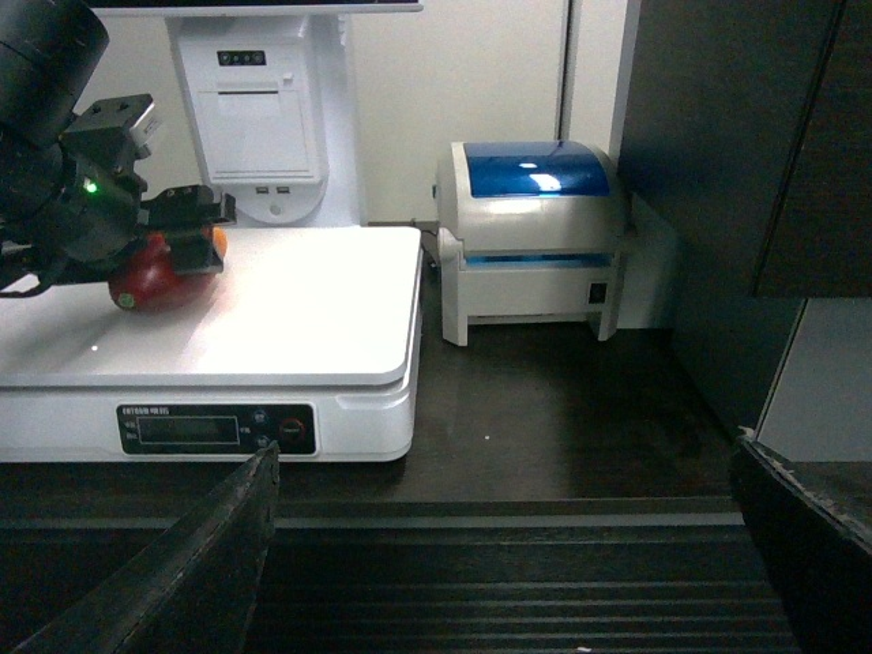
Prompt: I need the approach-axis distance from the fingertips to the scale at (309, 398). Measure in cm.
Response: 21.0 cm

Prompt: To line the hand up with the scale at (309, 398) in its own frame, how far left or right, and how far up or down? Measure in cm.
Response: left: 10.0 cm, down: 14.1 cm

